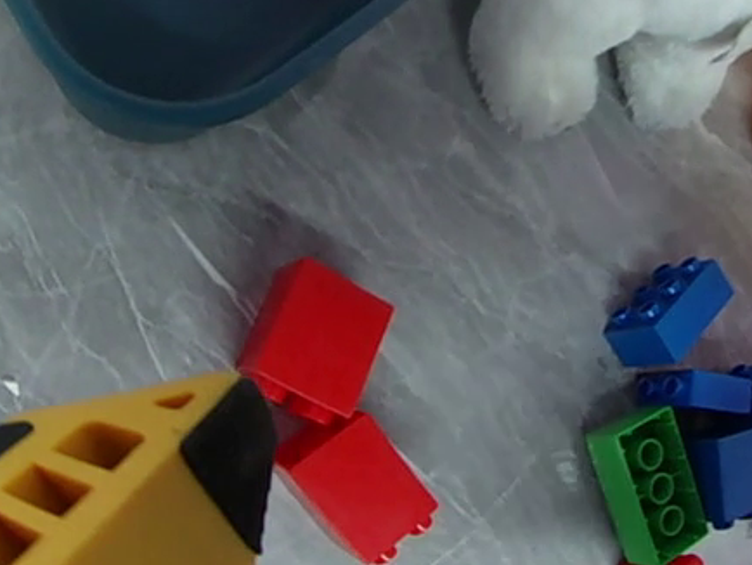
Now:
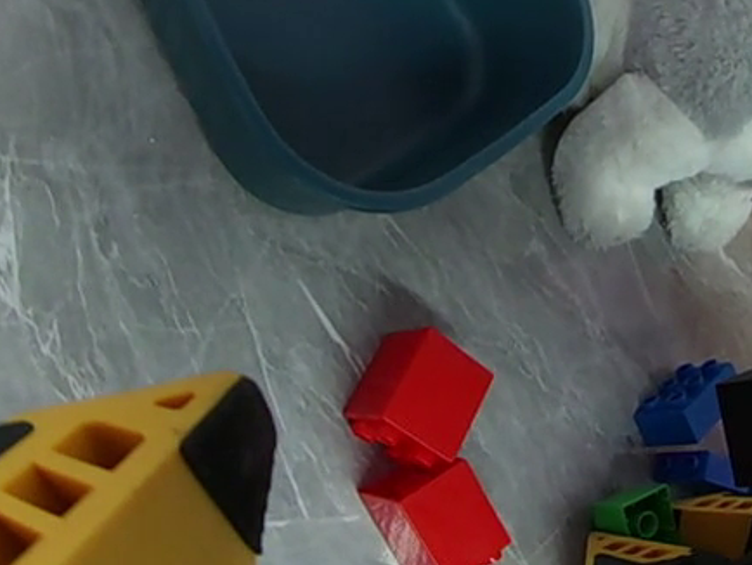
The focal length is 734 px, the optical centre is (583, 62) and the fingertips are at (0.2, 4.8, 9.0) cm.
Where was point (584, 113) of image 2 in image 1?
out of view
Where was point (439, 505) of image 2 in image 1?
[341, 469]
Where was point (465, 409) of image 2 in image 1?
[360, 352]
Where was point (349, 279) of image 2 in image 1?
[228, 211]
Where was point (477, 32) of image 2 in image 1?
out of view
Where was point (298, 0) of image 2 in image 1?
out of view
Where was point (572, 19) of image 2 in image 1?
out of view
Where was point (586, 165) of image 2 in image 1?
[501, 41]
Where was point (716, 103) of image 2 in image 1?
out of view
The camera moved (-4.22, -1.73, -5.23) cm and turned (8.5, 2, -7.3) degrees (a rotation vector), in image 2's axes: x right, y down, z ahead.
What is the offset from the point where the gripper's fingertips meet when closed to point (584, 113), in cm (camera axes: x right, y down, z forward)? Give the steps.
Same point in image 1: out of view, so can't triangulate
Depth ≈ 32.8 cm
Right of the camera = (x − centre x) × depth ÷ focal length = (584 − 583) × 32.8 ÷ 734 = 0.0 cm
Down from the camera = (y − centre y) × depth ÷ focal length = (113 − 62) × 32.8 ÷ 734 = 2.3 cm
From the fingertips = (right, down, depth) − fingertips = (0.0, 2.3, 32.8) − (0.2, 4.8, 9.0) = (-0.2, -2.5, 23.8) cm
Would closing now pinch that exact spot? no
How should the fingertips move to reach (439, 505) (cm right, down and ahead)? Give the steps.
Same point in image 1: (341, 469)
Lens distortion: too large to triangulate
Depth ≈ 20.4 cm
Right of the camera ≈ -4.8 cm
Down from the camera ≈ 14.6 cm
From the fingertips = (right, down, depth) − fingertips = (-4.8, 14.6, 20.4) − (0.2, 4.8, 9.0) = (-5.0, 9.8, 11.4) cm
Would closing now pinch that exact spot? no
